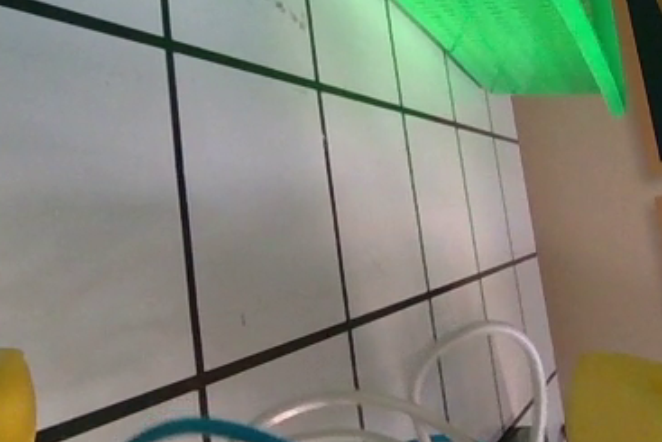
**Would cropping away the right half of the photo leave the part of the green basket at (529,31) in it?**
No

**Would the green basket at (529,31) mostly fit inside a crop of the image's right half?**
Yes

